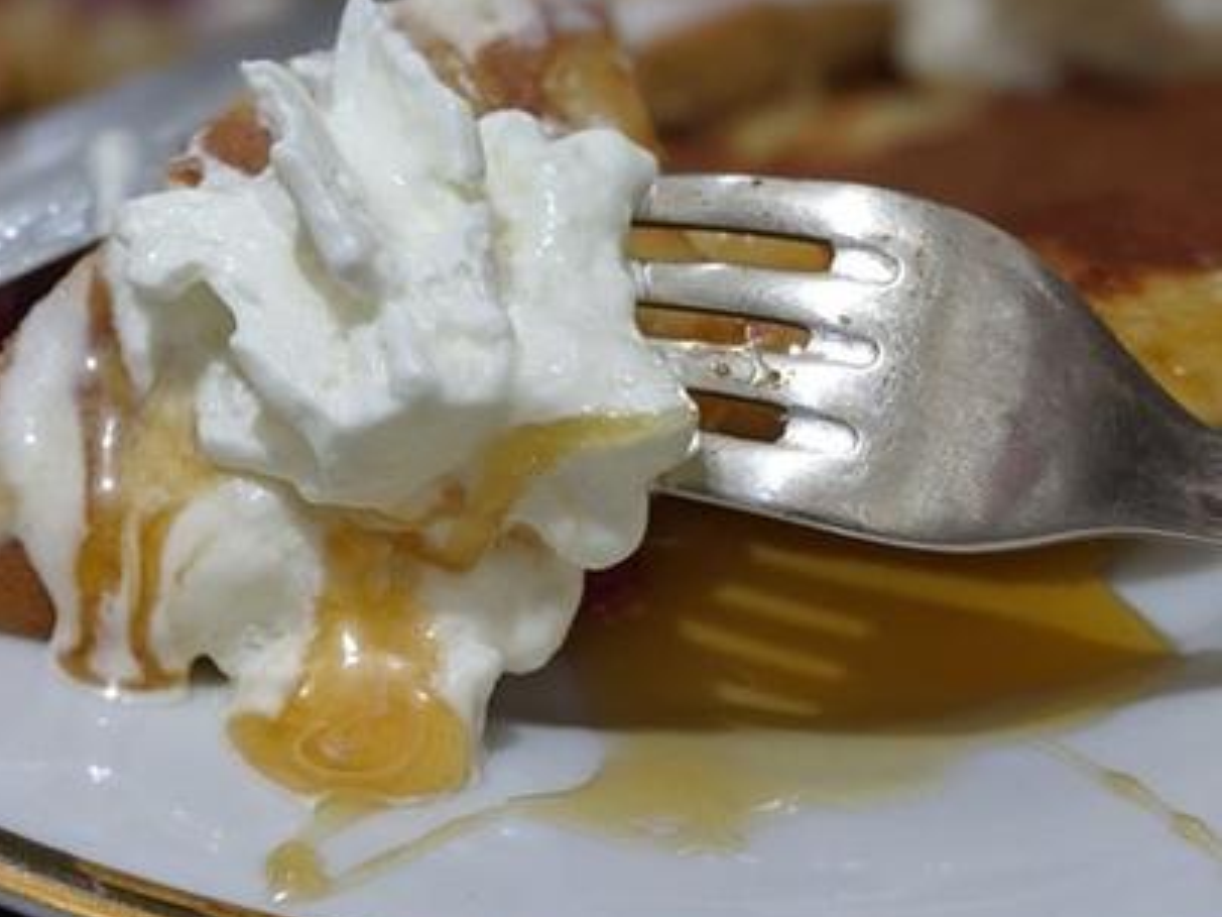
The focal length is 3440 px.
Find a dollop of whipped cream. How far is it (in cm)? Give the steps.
Pixel: (394, 364)
Endpoints: (382, 7), (473, 727)
Span in pixels = √((473 - 382)² + (727 - 7)²) = 726 px
Actual span ≈ 5.3 cm
Depth = focal length × actual span / span in pixels = 3440 × 5.3 / 726 = 25.1 cm
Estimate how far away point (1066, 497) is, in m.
0.26
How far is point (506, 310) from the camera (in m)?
0.25
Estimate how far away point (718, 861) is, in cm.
24.3
